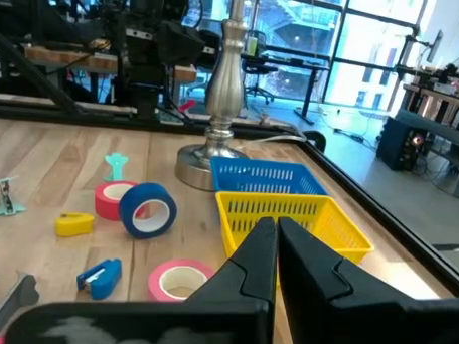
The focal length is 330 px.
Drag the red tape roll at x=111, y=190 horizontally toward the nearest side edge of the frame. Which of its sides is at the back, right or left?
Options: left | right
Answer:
right
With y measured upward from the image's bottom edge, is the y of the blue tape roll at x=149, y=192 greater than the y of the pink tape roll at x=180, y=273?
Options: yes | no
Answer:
yes
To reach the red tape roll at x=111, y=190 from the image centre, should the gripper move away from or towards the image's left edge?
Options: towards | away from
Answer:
towards
